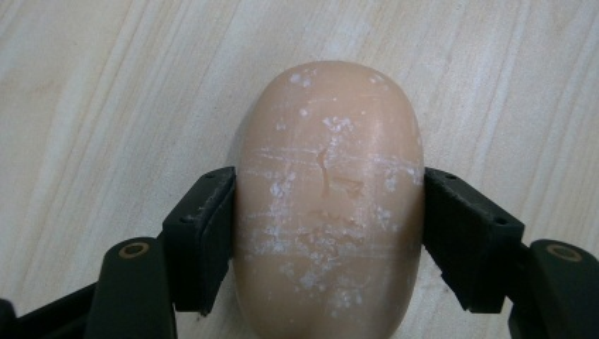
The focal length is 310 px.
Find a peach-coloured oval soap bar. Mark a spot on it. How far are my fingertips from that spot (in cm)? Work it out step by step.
Where the fingertips would meet: pixel (325, 190), depth: about 11.4 cm
Peach-coloured oval soap bar: pixel (329, 199), depth: about 7.5 cm
Ahead = object depth - fingertip depth = 7.5 - 11.4 = -3.9 cm
Right of the fingertips: about -0.2 cm
Down from the fingertips: about 0.0 cm
Distance = sqrt(ahead^2 + right^2 + down^2) = sqrt((-3.9)^2 + (-0.2)^2 + 0.0^2) = 3.9 cm
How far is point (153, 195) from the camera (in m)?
0.11
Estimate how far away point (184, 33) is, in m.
0.12
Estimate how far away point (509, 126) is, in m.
0.12
